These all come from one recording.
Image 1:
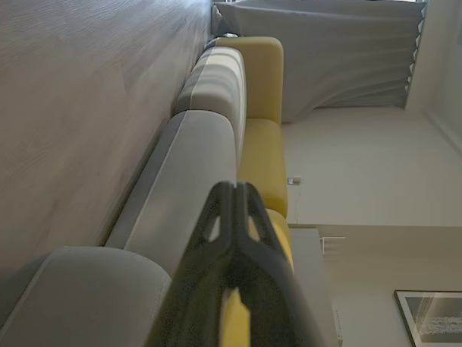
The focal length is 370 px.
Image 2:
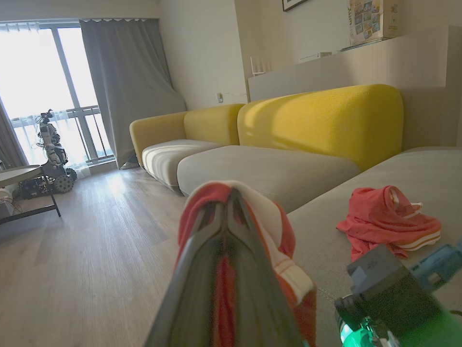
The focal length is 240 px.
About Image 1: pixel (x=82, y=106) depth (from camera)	102 cm
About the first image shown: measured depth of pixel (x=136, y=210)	120 cm
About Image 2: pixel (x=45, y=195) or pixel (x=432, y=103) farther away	pixel (x=45, y=195)
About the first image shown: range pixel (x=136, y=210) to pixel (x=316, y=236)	147 cm
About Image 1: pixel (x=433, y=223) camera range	253 cm
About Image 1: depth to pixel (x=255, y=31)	327 cm
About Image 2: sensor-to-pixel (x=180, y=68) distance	332 cm
